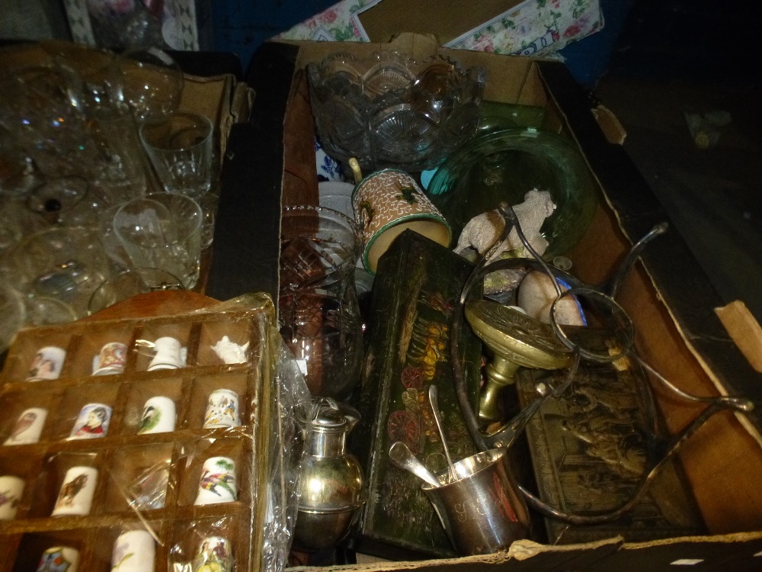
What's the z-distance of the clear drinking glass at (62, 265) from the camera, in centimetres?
45.7 centimetres
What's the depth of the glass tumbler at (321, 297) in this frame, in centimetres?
48.1 centimetres
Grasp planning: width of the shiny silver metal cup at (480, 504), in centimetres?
6.8 centimetres
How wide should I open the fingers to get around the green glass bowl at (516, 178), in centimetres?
18.1 centimetres
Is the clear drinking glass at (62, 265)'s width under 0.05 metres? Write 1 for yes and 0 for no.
0
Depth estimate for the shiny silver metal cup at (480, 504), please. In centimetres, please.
38.2 centimetres
